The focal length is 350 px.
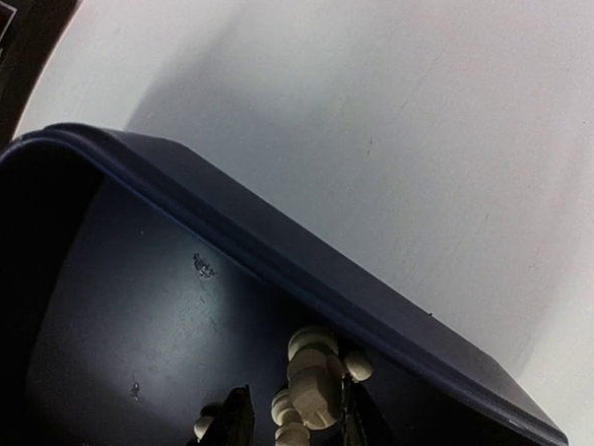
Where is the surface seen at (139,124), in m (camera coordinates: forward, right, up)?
(0.104, -0.052, 0.033)

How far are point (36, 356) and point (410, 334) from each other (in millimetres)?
151

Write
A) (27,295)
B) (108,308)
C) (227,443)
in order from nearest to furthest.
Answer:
(227,443) → (27,295) → (108,308)

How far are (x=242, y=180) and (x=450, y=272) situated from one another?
0.079 m

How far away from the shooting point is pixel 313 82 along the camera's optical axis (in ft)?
0.342

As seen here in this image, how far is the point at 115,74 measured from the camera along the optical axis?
101mm

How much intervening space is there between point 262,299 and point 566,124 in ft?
0.447

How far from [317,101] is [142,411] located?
0.138 meters

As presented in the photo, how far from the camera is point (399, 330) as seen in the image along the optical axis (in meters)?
0.065

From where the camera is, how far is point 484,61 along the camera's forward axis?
104 mm

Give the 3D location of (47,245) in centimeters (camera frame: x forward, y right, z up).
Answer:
(8.9, -7.8, -0.7)

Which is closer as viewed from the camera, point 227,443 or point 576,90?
point 227,443

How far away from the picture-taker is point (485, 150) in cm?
10.9

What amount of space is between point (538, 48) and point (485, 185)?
6.3 cm

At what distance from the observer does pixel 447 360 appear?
0.219 feet

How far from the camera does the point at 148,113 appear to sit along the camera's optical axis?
104 millimetres

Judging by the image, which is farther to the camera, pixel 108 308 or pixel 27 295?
pixel 108 308

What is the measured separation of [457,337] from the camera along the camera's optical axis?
0.111m

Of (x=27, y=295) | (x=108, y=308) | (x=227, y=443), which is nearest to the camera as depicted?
(x=227, y=443)

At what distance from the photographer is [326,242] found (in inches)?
4.45

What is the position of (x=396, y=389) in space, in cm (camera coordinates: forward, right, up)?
(12.1, 3.9, -6.5)
